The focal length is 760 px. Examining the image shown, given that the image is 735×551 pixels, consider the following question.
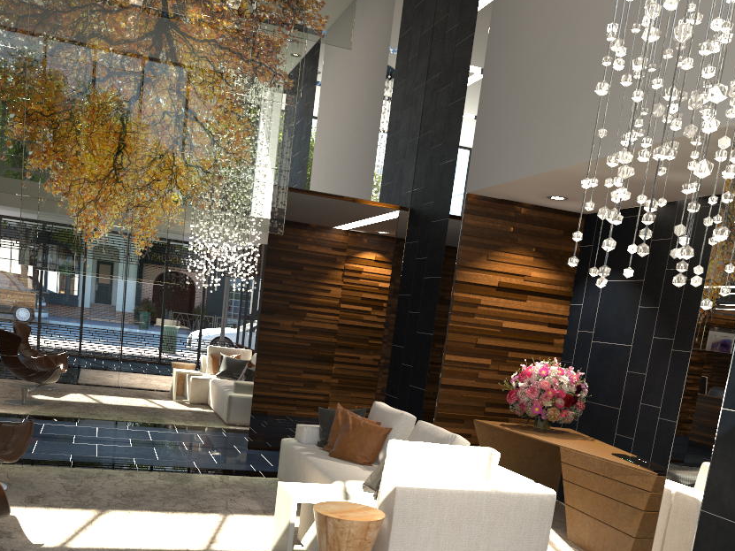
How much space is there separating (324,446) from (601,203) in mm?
3303

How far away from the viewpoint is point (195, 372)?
26.0 ft

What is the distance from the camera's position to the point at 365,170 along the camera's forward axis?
8597 mm

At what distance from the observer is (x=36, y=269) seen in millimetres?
7475

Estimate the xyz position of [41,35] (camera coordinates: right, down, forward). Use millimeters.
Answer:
(-2663, -1900, 6715)

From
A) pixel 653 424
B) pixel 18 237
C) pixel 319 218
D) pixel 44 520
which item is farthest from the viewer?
pixel 319 218

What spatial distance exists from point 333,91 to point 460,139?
5.07 ft

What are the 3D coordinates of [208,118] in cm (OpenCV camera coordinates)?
(-140, -134, 714)

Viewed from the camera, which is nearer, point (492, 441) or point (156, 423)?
point (492, 441)

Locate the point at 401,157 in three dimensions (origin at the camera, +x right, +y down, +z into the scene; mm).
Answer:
(352, -1216, 8729)

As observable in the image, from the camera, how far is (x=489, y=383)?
7.53m

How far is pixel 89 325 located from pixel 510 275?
13.7ft

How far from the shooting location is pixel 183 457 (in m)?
7.27

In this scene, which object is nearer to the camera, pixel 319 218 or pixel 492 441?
pixel 492 441

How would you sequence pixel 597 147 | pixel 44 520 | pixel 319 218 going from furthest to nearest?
pixel 319 218 → pixel 597 147 → pixel 44 520

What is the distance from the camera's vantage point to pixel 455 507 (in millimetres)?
4164

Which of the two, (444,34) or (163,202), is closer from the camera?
(163,202)

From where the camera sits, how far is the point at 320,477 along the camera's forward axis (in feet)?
17.8

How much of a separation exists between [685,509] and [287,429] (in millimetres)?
6472

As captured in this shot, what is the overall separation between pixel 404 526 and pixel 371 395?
25.0 feet

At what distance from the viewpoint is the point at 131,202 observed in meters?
6.90

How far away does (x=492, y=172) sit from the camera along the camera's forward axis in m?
7.04

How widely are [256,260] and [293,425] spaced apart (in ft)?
9.95
